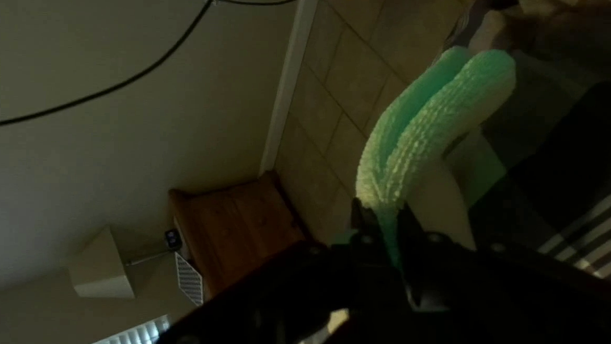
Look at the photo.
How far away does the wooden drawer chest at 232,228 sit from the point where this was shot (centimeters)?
226

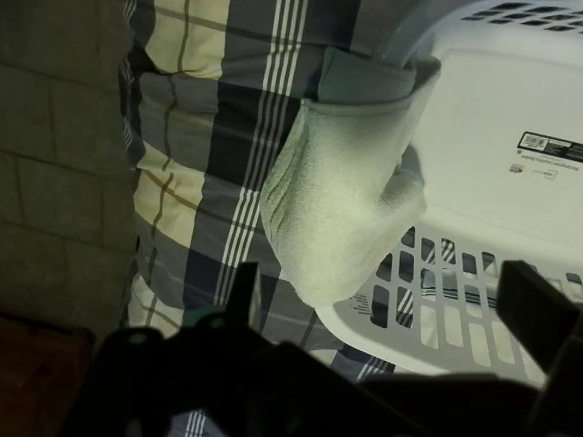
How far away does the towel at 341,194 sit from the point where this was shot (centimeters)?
38

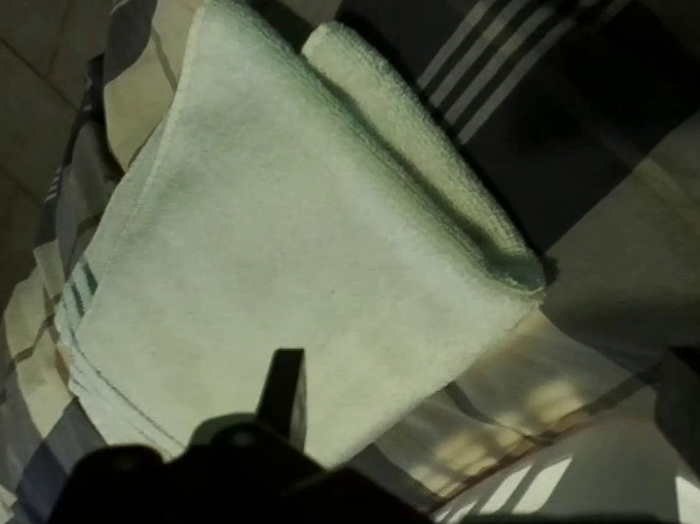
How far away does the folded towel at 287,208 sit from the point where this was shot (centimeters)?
34

